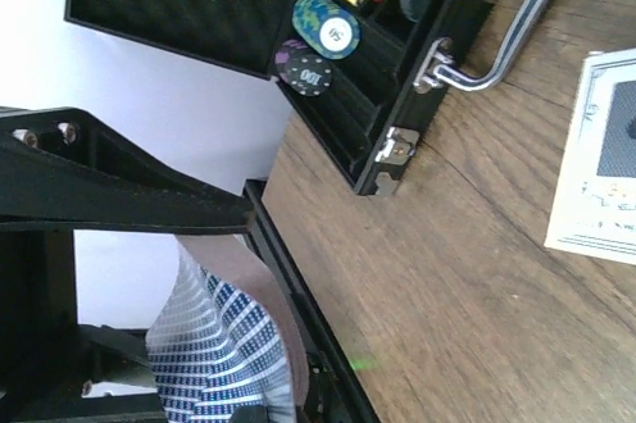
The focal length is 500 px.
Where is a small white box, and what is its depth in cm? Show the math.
Location: (612, 213)
Edges: (609, 54), (609, 259)
Size in pixels = 259 - 54 = 205 px
True size ≈ 9.0 cm
Depth = focal length * true size / size in pixels = 500 * 9.0 / 205 = 22.0 cm
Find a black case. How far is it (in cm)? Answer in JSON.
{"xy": [207, 3], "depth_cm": 47.5}
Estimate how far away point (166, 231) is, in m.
0.130
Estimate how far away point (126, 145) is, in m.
0.160
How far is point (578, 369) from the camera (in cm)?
24.0
